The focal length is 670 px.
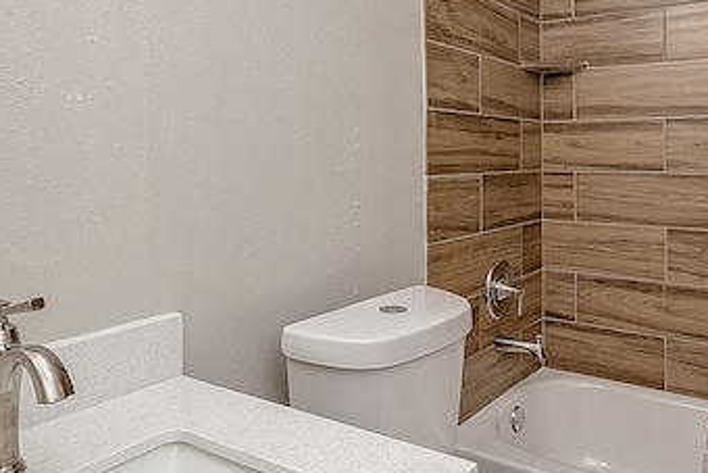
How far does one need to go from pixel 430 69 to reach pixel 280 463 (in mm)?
1096

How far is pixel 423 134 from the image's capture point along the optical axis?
162 centimetres

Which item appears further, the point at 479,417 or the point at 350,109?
the point at 479,417

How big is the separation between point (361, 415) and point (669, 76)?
1.44m

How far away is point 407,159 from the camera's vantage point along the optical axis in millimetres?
1570

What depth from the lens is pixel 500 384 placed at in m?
2.03

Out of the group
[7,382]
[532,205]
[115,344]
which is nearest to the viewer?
[7,382]

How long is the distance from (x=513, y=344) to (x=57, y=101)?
4.61 ft

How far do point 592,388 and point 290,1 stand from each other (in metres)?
1.55

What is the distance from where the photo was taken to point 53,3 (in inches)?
34.6

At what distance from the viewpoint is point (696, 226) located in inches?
76.8

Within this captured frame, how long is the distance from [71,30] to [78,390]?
482 mm

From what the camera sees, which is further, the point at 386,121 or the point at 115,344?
the point at 386,121

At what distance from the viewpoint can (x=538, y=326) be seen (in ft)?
7.40

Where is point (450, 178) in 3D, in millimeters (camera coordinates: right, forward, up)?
(255, 1738, 156)

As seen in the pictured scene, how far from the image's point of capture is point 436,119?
65.4 inches

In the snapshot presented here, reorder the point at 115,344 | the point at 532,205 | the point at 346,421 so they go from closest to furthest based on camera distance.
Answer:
1. the point at 115,344
2. the point at 346,421
3. the point at 532,205

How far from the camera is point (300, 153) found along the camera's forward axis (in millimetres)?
1281

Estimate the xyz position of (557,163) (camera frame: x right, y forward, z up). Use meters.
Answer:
(0.68, 2.19, 0.25)

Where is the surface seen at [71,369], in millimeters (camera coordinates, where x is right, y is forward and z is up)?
(-370, 940, -170)

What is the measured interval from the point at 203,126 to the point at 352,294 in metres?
0.52

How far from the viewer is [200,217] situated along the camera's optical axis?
1106 mm

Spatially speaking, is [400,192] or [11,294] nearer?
[11,294]
